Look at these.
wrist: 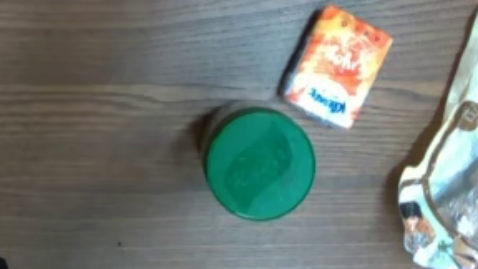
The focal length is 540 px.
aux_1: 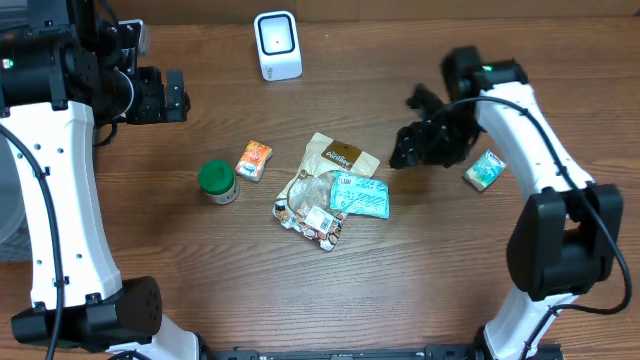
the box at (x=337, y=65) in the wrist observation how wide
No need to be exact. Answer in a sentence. It measures about 6 cm.
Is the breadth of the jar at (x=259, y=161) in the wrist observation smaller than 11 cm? yes
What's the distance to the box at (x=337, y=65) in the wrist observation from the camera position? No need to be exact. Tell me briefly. Estimated at 38 cm.
